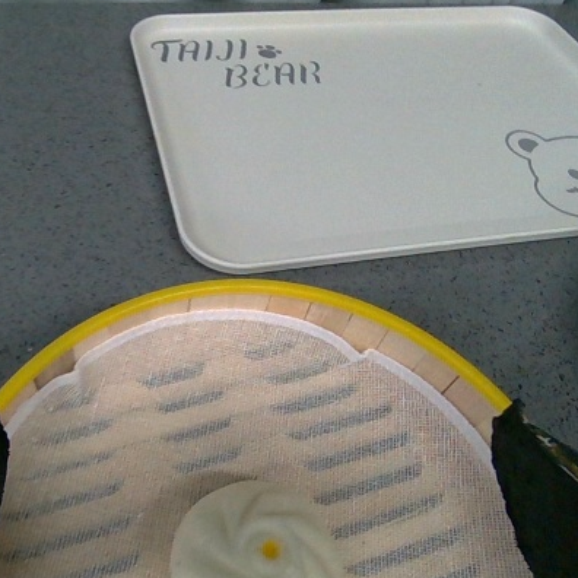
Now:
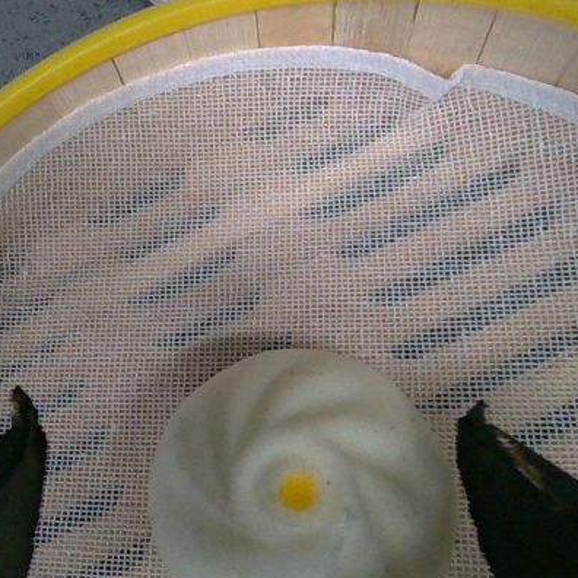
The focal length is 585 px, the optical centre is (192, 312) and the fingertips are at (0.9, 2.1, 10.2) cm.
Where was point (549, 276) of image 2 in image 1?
[401, 472]
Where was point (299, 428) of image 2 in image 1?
[274, 517]
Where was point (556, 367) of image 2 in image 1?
[400, 523]
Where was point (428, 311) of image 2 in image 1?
[336, 478]
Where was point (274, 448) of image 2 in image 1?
[260, 525]
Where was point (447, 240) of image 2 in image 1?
[350, 440]
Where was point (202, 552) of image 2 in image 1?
out of view
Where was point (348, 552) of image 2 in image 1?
out of view
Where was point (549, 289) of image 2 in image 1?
[400, 479]
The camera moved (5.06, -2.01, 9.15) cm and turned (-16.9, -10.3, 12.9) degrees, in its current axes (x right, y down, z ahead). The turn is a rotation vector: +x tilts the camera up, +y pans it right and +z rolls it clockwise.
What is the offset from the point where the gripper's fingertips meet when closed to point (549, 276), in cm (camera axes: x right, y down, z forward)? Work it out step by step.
Same point in image 1: (401, 472)
Lens distortion: small
With the camera's turn undone = (401, 472) rotated by (16.9, 10.3, -12.9) degrees = (535, 237)
Shift in y = 237 − 276 = -39 px
Pixels from centre = 237 − 312 = -75 px
Depth = (focal length × move down − pixels from centre × move ahead) / shift = (585 × (-2.01) − (-75) × 9.15) / (-39) = (-1175.85 − (-686.25)) / (-39) = -489.6 / (-39) = 12.6 cm
Right of the camera = (x − centre x) × depth / focal length = (549 − 192) × 12.6 / 585 = 7.7 cm
Down from the camera = (y − centre y) × depth / focal length = (276 − 312) × 12.6 / 585 = -0.8 cm
Offset = (right, down, depth) − fingertips = (7.7, -0.8, 12.6) − (0.9, 2.1, 10.2) = (6.8, -2.9, 2.4) cm
If I closed now, would that point be between the fingertips? no
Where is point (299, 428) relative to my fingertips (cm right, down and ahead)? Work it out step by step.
Same point in image 1: (274, 517)
Lens distortion: small
With the camera's turn undone = (274, 517) rotated by (16.9, 10.3, -12.9) degrees = (403, 308)
Shift in y = 308 − 428 = -120 px
Pixels from centre = 308 − 312 = -4 px
Depth = (focal length × move down − pixels from centre × move ahead) / shift = (585 × (-2.01) − (-4) × 9.15) / (-120) = (-1175.85 − (-36.6)) / (-120) = -1139.25 / (-120) = 9.5 cm
Right of the camera = (x − centre x) × depth / focal length = (299 − 192) × 9.5 / 585 = 1.7 cm
Down from the camera = (y − centre y) × depth / focal length = (428 − 312) × 9.5 / 585 = 1.9 cm
Offset = (right, down, depth) − fingertips = (1.7, 1.9, 9.5) − (0.9, 2.1, 10.2) = (0.8, -0.2, -0.7) cm
If I closed now, would that point be between the fingertips? yes
